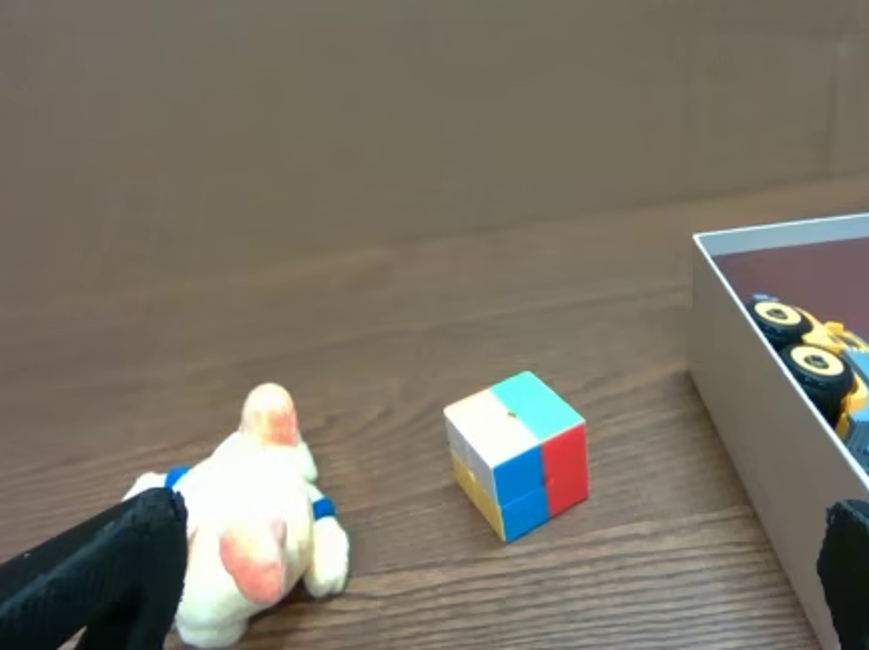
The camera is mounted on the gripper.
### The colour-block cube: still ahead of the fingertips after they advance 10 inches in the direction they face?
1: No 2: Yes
1

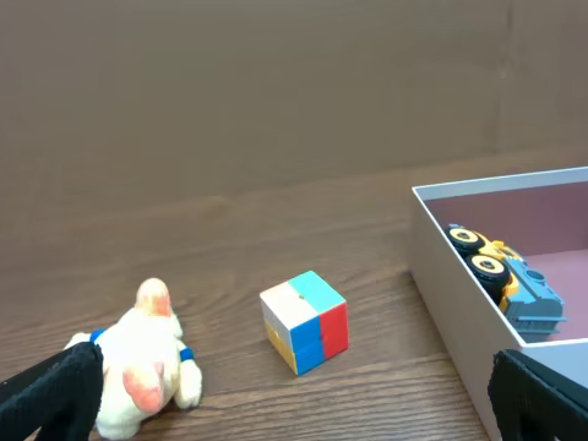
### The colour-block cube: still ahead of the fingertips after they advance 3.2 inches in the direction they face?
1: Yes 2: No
1

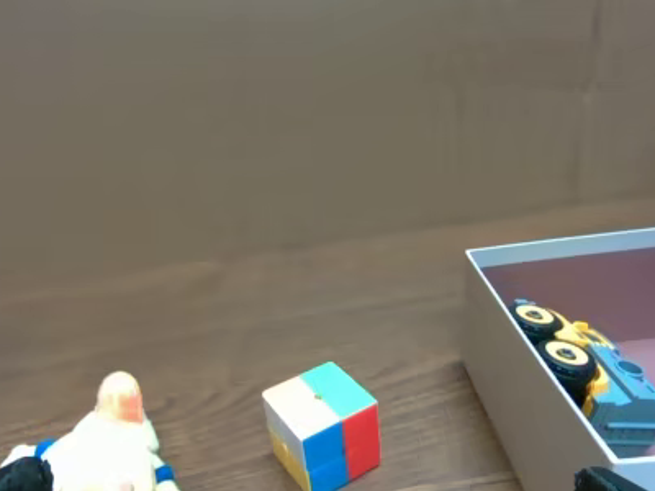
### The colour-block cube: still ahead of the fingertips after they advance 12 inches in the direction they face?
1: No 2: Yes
1

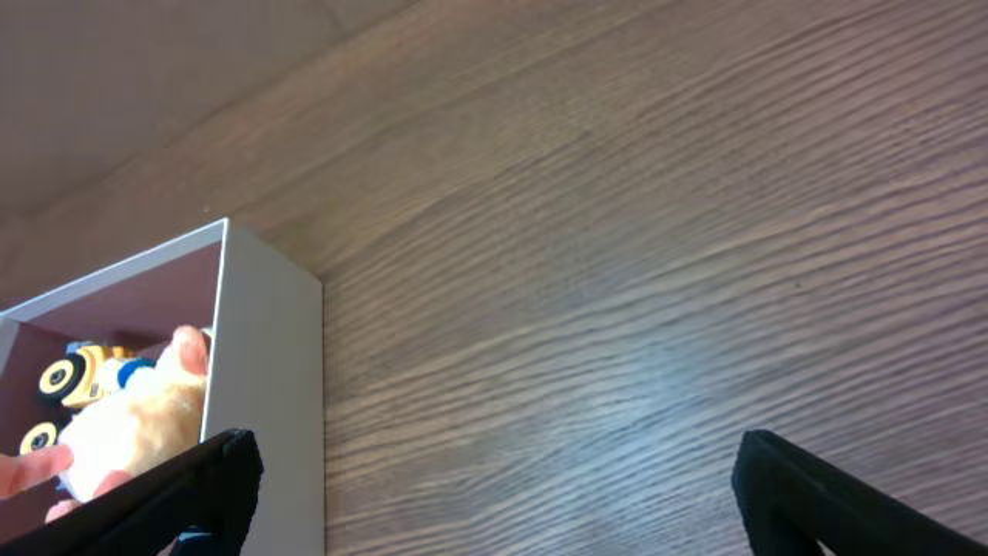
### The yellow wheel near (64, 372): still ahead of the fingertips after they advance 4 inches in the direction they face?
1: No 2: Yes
2

